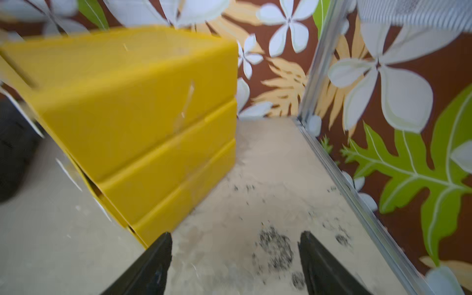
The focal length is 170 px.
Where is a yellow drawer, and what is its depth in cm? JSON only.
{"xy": [138, 186], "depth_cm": 16.6}
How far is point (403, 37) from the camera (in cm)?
27.1
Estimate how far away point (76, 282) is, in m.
0.213
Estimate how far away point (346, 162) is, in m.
0.410
